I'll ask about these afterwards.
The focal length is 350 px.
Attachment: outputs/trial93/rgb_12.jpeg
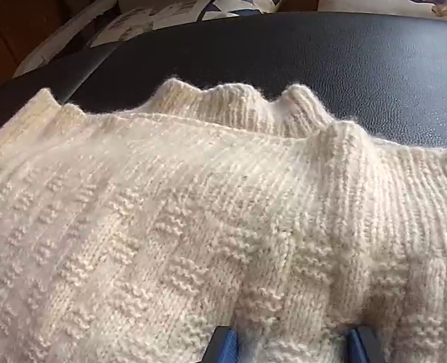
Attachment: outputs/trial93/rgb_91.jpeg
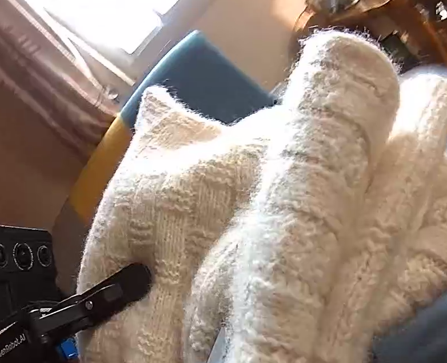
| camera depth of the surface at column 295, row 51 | 131.1 centimetres |
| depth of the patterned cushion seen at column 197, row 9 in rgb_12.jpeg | 73.5 centimetres |
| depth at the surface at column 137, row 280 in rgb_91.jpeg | 15.7 centimetres |
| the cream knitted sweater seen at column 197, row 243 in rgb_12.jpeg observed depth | 14.1 centimetres |
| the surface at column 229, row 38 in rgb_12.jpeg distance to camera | 37.6 centimetres |
